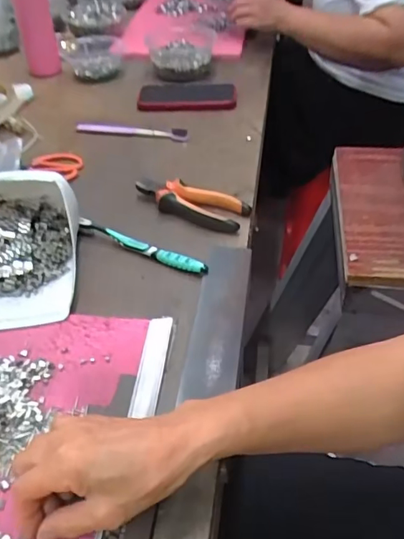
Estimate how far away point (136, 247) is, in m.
0.573
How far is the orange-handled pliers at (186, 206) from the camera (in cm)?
62.9
